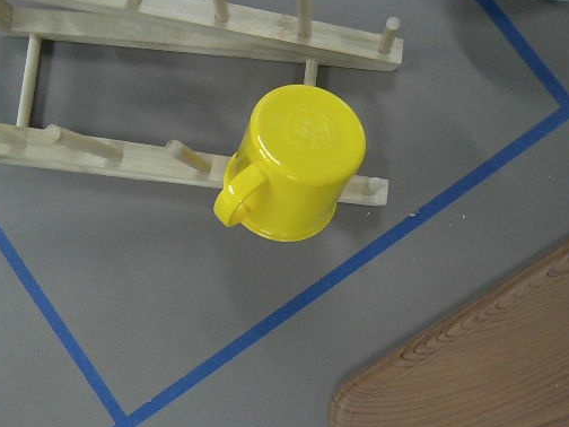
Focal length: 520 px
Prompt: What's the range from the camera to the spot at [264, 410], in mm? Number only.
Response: 381

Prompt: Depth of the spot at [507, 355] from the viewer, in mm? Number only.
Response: 364

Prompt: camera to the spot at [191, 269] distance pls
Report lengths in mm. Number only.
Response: 389

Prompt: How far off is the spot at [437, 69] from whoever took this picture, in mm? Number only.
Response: 389

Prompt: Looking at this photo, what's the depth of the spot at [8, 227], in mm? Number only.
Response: 395

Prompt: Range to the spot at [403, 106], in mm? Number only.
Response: 388

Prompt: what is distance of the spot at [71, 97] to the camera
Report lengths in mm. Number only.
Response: 398

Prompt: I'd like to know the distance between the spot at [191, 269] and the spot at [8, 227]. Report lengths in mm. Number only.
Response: 147

